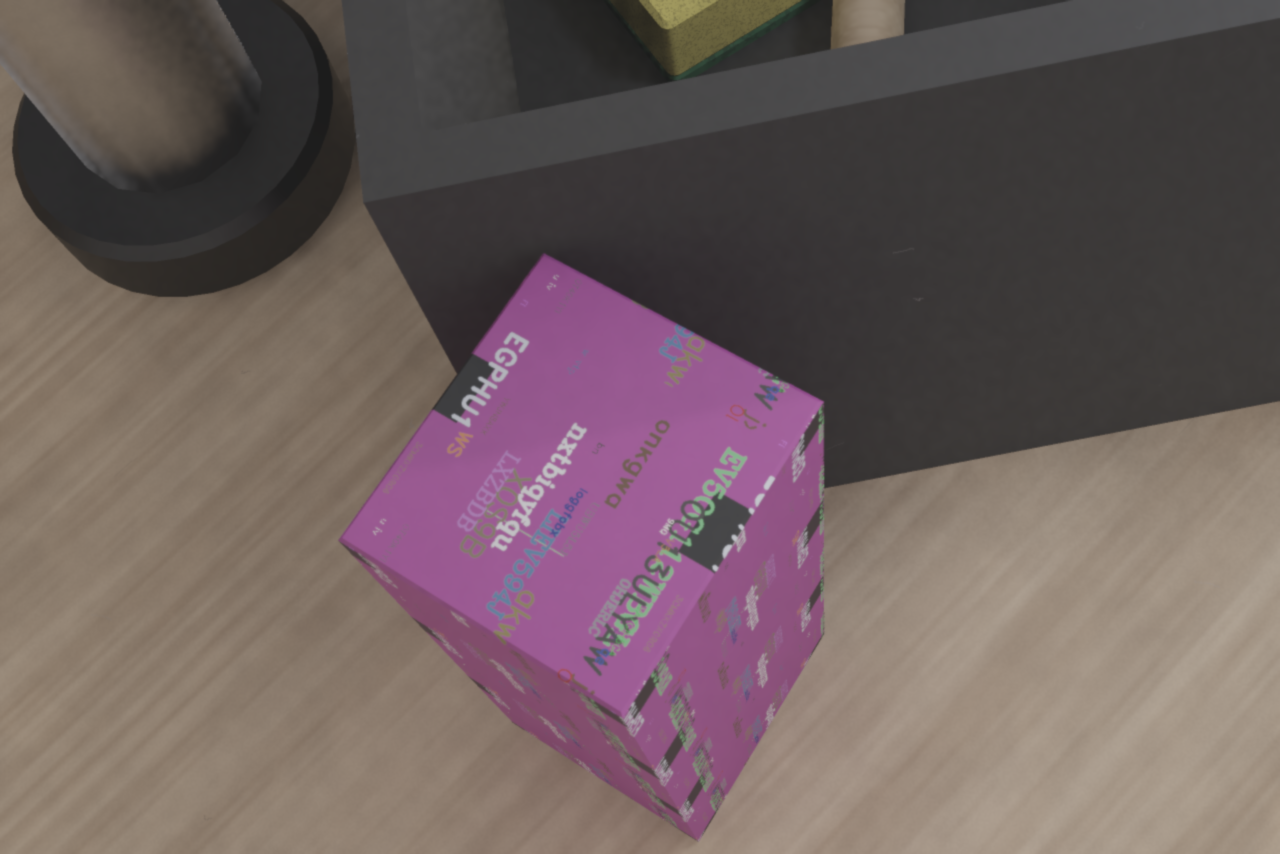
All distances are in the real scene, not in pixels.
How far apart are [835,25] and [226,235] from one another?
0.22 m

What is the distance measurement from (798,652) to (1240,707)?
5.31 inches

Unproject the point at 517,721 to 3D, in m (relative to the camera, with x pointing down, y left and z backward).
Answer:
(0.089, 0.037, -0.467)

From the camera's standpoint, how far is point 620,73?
1.865 ft

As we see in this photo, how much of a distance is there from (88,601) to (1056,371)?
322mm

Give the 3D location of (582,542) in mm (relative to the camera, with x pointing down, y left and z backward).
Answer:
(23, 11, -304)

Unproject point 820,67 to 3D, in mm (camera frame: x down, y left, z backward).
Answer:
(-71, -36, -304)

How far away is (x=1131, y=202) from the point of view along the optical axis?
356 mm

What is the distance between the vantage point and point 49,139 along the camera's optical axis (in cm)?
54.7

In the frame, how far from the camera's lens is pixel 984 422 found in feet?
1.55

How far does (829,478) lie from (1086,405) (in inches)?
3.24

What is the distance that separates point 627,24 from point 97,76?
193 millimetres

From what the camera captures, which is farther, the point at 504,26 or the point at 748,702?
the point at 504,26

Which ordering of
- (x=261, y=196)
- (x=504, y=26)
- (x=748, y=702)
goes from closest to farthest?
(x=748, y=702) → (x=261, y=196) → (x=504, y=26)

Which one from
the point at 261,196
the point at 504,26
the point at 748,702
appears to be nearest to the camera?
the point at 748,702

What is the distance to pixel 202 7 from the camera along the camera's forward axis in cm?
49.2

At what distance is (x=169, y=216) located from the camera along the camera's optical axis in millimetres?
529

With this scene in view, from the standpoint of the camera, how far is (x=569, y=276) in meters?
0.33

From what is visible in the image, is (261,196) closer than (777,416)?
No

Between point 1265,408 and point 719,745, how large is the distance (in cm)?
22.0

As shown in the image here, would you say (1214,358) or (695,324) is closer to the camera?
(695,324)

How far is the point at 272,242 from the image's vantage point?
54.1 centimetres

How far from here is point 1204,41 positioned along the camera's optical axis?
0.30m
